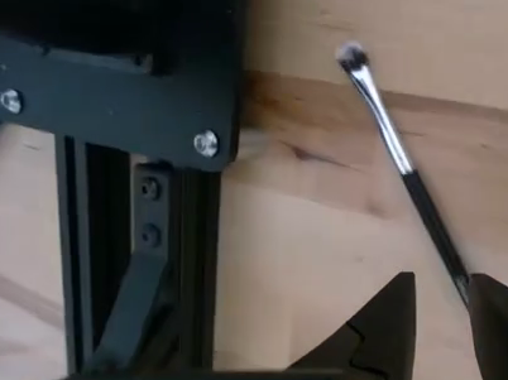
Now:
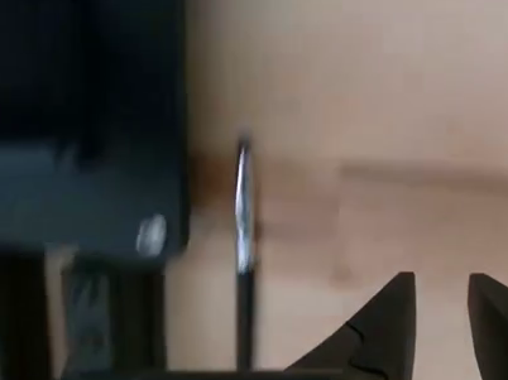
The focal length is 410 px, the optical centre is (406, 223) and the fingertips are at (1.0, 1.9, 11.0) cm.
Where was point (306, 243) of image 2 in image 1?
[347, 171]
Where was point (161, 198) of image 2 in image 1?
[215, 116]
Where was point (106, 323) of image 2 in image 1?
[166, 222]
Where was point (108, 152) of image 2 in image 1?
[177, 67]
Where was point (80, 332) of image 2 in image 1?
[143, 227]
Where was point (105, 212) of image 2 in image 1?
[168, 124]
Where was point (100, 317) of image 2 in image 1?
[161, 216]
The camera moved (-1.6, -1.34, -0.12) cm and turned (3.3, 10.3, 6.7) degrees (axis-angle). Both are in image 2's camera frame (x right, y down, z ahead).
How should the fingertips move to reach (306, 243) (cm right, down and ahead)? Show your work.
In image 1: (347, 171)
Lens distortion: small
Corrected for the turn = (347, 171) rotated by (-3.3, -10.3, -6.7) degrees = (265, 205)
Disparity in x = 265 − 306 = -41 px
Pixels from centre = 265 − 406 = -141 px
Depth = (focal length × move right − pixels from centre × move ahead) / disparity = (410 × (-1.6) − (-141) × (-0.12)) / (-41) = (-656 − 16.92) / (-41) = -672.92 / (-41) = 16.4 cm
Right of the camera = (x − centre x) × depth / focal length = (306 − 406) × 16.4 / 410 = -4.0 cm
Down from the camera = (y − centre y) × depth / focal length = (243 − 223) × 16.4 / 410 = 0.8 cm
From the fingertips = (right, down, depth) − fingertips = (-4.0, 0.8, 16.4) − (1.0, 1.9, 11.0) = (-5.0, -1.1, 5.4) cm
Between the fingers? no
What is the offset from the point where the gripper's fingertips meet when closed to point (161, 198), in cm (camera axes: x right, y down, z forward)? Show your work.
In image 1: (215, 116)
Lens distortion: small
Corrected for the turn = (215, 116) rotated by (-3.3, -10.3, -6.7) degrees = (108, 160)
Disparity in x = 108 − 161 = -53 px
Pixels from centre = 108 − 406 = -298 px
Depth = (focal length × move right − pixels from centre × move ahead) / disparity = (410 × (-1.6) − (-298) × (-0.12)) / (-53) = (-656 − 35.76) / (-53) = -691.76 / (-53) = 13.1 cm
Right of the camera = (x − centre x) × depth / focal length = (161 − 406) × 13.1 / 410 = -7.8 cm
Down from the camera = (y − centre y) × depth / focal length = (198 − 223) × 13.1 / 410 = -0.8 cm
From the fingertips = (right, down, depth) − fingertips = (-7.8, -0.8, 13.1) − (1.0, 1.9, 11.0) = (-8.8, -2.7, 2.1) cm
Between the fingers? no
